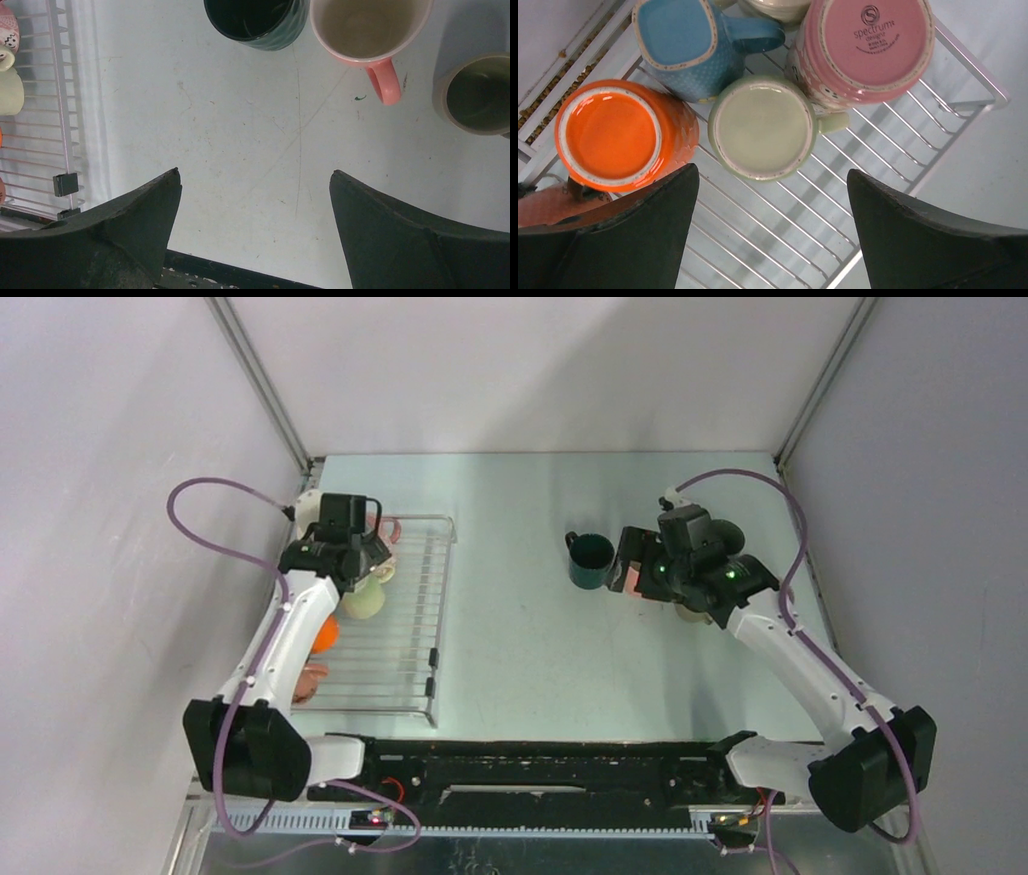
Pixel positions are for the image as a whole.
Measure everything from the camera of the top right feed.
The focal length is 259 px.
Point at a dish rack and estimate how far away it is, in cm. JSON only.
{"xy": [806, 205], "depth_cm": 33.0}
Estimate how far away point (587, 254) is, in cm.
6.3
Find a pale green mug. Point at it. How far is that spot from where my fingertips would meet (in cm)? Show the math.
Where the fingertips would meet: at (771, 176), depth ≈ 14.9 cm
Pale green mug: at (763, 129), depth ≈ 18.5 cm
Forward = object depth - fingertip depth = 18.5 - 14.9 = 3.6 cm
Right of the fingertips ≈ -0.6 cm
Down from the fingertips ≈ -2.9 cm
Distance = sqrt(forward^2 + right^2 + down^2) = sqrt(3.6^2 + (-0.6)^2 + (-2.9)^2) = 4.7 cm
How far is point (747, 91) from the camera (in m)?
0.182
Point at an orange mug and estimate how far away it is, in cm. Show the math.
Position in the image: (617, 135)
Edges: (606, 191), (642, 85)
Apparent size = sqrt((642 - 606)^2 + (191 - 85)^2) = 112 px
Real size ≈ 8.0 cm
Distance from the camera = focal length * real size / apparent size = 259 * 8.0 / 112 = 18.5 cm
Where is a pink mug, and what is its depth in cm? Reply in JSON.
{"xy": [870, 48], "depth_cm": 16.2}
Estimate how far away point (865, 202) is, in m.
0.120
